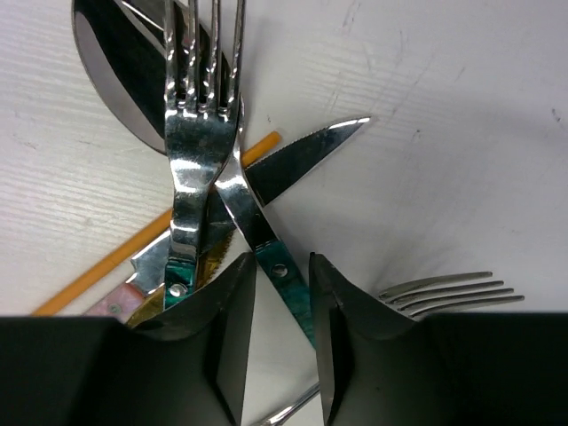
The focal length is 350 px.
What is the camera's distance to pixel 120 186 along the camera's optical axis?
0.135 meters

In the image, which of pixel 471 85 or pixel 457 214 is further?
pixel 457 214

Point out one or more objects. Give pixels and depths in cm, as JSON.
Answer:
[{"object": "teal fork", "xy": [195, 134], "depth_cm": 12.0}, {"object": "orange stick", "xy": [106, 266], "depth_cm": 14.8}, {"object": "silver fork", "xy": [444, 287], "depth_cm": 16.0}, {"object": "spoon bowl", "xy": [110, 71], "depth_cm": 11.6}, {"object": "knife blade", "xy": [305, 151], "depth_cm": 13.0}, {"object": "teal-handled utensil", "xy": [288, 287], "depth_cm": 14.5}]

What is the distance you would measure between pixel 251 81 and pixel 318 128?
0.095ft

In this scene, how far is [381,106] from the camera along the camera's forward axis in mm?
126

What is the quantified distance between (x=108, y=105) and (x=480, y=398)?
0.131 meters

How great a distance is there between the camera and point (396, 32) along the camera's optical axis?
0.117 metres

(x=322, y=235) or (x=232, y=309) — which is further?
(x=322, y=235)

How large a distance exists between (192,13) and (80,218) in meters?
0.089

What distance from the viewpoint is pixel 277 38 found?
4.57 inches

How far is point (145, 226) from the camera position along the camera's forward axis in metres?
0.142

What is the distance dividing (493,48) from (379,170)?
0.056 meters

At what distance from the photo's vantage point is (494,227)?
14.9 centimetres

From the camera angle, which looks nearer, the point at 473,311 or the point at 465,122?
the point at 465,122

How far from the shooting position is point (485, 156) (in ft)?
0.445

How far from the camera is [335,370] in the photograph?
74 millimetres

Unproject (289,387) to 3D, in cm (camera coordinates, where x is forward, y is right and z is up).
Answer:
(18.2, 0.5, -9.2)

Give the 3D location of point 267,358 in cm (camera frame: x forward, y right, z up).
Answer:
(17.3, -0.7, -7.3)
